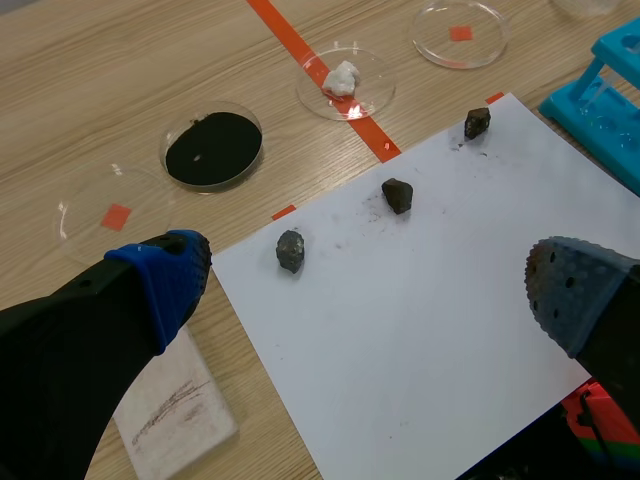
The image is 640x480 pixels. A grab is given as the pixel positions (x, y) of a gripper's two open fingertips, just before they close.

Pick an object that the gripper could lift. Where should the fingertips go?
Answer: [[451, 119], [497, 135]]

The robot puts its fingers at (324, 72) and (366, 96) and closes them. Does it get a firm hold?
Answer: Yes

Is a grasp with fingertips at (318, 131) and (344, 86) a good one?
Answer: No

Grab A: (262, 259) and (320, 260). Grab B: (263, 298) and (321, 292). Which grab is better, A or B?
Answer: A

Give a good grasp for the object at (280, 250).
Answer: [[264, 257], [319, 254]]

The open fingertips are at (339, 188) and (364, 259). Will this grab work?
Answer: No

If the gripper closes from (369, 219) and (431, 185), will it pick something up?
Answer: Yes

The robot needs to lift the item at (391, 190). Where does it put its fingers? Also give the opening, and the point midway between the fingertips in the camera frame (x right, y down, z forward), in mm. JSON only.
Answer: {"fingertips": [[375, 209], [418, 185]], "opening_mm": 41, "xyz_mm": [58, -39, 306]}

